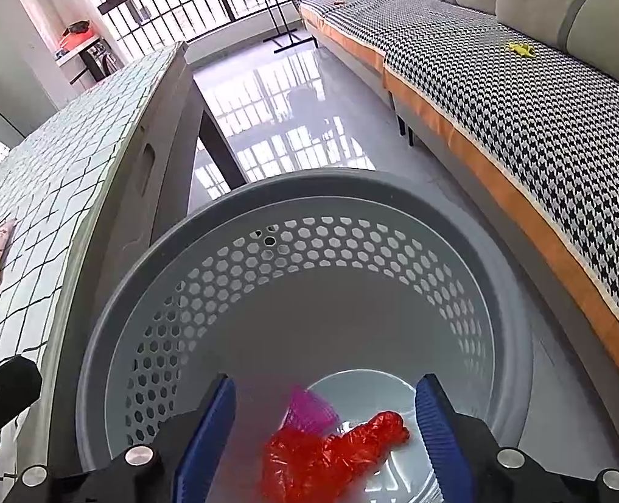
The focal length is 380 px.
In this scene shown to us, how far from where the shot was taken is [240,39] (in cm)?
325.6

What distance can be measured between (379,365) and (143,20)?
4072mm

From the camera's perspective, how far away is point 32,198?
406 millimetres

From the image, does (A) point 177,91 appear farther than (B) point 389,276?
Yes

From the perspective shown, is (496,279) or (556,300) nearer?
(496,279)

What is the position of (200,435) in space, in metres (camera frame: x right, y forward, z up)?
(-0.027, 0.081, -0.044)

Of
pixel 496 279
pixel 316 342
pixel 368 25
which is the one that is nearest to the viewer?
pixel 496 279

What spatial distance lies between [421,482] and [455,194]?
41.58 inches

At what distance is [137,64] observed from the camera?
0.78m

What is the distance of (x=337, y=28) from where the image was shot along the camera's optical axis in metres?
1.47

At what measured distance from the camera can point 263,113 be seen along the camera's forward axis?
2.07 m

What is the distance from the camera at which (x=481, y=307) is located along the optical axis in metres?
0.17

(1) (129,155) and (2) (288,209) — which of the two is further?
(1) (129,155)

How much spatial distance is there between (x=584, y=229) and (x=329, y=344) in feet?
1.44

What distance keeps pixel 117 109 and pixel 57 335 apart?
1.456 ft

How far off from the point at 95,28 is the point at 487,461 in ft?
12.81

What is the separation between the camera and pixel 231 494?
0.859 feet

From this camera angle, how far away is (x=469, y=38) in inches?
38.83

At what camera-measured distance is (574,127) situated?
0.58 metres

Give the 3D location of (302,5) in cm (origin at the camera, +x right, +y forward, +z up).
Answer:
(-6.6, 209.9, 164.4)

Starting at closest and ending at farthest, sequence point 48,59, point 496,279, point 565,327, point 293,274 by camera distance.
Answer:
point 496,279 → point 293,274 → point 565,327 → point 48,59

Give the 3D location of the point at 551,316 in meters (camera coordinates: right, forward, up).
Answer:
(0.583, 0.754, -0.142)

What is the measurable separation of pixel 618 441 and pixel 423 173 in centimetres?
107.1
